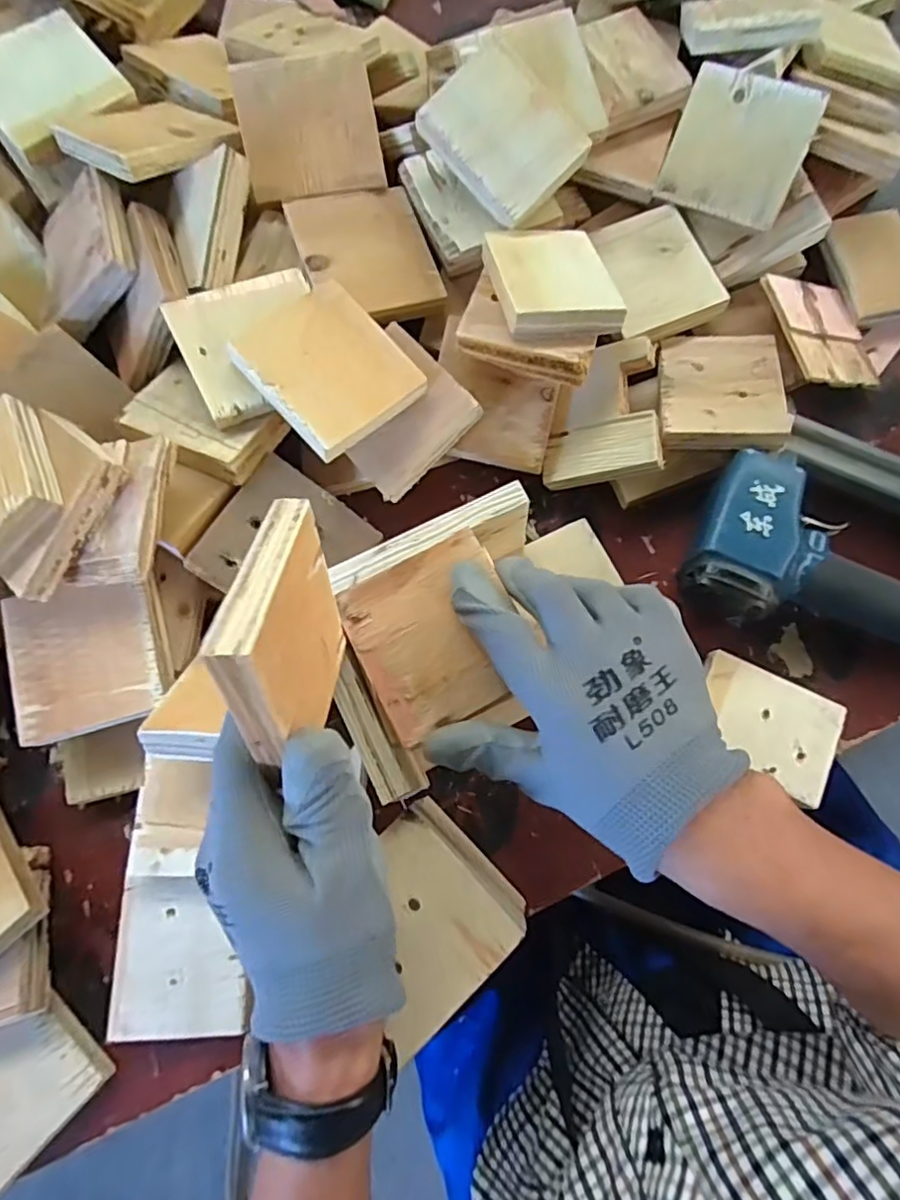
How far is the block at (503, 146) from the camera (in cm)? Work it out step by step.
Opposite edges: (451, 76), (556, 191)
True size ≈ 10.4 cm
Size in pixels = √((556 - 451)² + (191 - 76)²) = 156 px
Focal length ≈ 620 px
Depth = focal length · true size / size in pixels = 620 · 10.4 / 156 = 41.3 cm
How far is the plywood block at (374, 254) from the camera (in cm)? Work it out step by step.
Opposite edges: (333, 195), (385, 323)
True size ≈ 9.5 cm
Size in pixels = √((385 - 333)² + (323 - 195)²) = 138 px
Depth = focal length · true size / size in pixels = 620 · 9.5 / 138 = 42.7 cm
